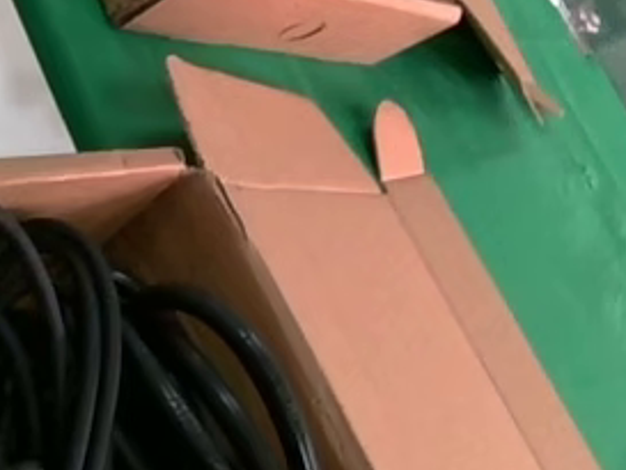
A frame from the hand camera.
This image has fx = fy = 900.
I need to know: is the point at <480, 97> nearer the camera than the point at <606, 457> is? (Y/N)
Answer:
N.
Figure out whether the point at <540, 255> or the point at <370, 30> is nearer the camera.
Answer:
The point at <370, 30>.
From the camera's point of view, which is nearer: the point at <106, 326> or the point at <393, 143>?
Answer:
The point at <106, 326>.
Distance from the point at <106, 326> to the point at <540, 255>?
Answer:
35.7 cm.
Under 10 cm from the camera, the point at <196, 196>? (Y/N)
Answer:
N.
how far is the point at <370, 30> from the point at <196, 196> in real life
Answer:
18.0 cm.
